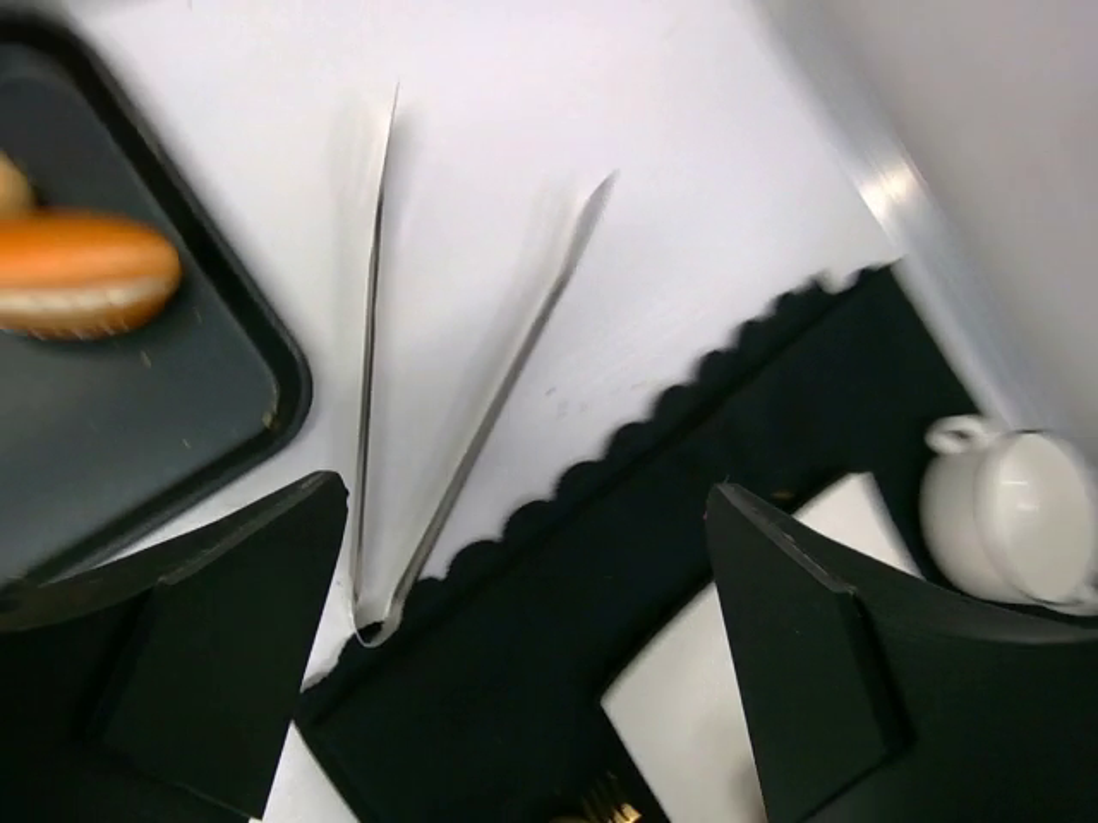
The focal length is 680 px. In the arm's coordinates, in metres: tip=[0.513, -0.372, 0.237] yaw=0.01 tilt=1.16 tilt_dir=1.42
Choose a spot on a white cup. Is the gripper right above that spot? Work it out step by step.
White cup: at (1007, 496)
Spot straight below the gripper: (401, 546)
Offset right in the picture ≈ 0.366 m
Offset up in the picture ≈ 0.036 m
Picture right, in the arm's axes = (cos(yaw), sin(yaw)) = (cos(0.01), sin(0.01)) = (1.000, 0.010)
Picture up, in the arm's axes = (-sin(yaw), cos(yaw)) = (-0.010, 1.000)
Move = offset right × picture right + offset up × picture up = 0.366 × (1.000, 0.010) + 0.036 × (-0.010, 1.000) = (0.366, 0.040) m
Target = tip + move = (0.513, -0.372) + (0.366, 0.040) = (0.879, -0.332) m
Distance to move = √(0.366² + 0.040²) = 0.368 m
Lined up (within 0.02 m)? 0.368 ≥ 0.02, so no
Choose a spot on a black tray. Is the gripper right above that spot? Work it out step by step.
Black tray: at (127, 427)
Spot straight below the gripper: (401, 546)
Offset right in the picture ≈ -0.126 m
Offset up in the picture ≈ 0.048 m
Picture right, in the arm's axes = (cos(yaw), sin(yaw)) = (cos(0.01), sin(0.01)) = (1.000, 0.010)
Picture up, in the arm's axes = (-sin(yaw), cos(yaw)) = (-0.010, 1.000)
Move = offset right × picture right + offset up × picture up = -0.126 × (1.000, 0.010) + 0.048 × (-0.010, 1.000) = (-0.126, 0.047) m
Target = tip + move = (0.513, -0.372) + (-0.126, 0.047) = (0.387, -0.325) m
Distance to move = √((-0.126)² + 0.047²) = 0.134 m
Lined up (within 0.02 m)? 0.134 ≥ 0.02, so no
